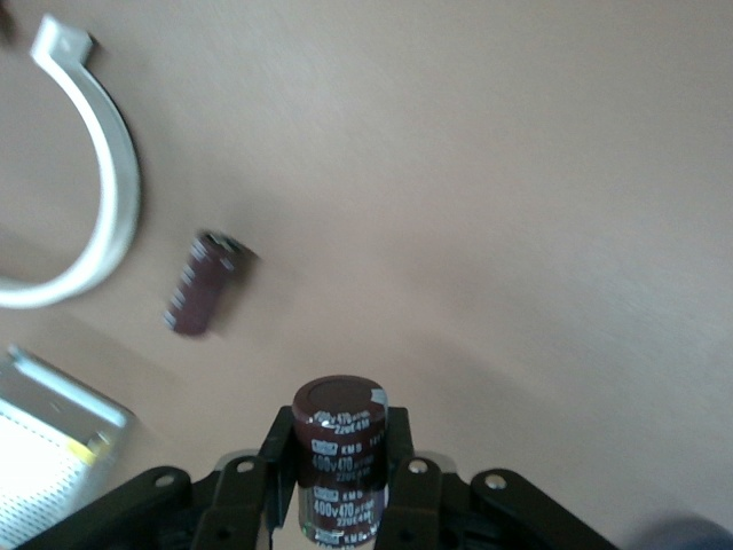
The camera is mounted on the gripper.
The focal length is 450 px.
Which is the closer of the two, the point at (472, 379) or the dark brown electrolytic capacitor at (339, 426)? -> The dark brown electrolytic capacitor at (339, 426)
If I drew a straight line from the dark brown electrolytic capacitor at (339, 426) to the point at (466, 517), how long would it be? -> 0.040 metres
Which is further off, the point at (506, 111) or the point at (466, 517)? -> The point at (506, 111)
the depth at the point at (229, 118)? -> 0.263 metres
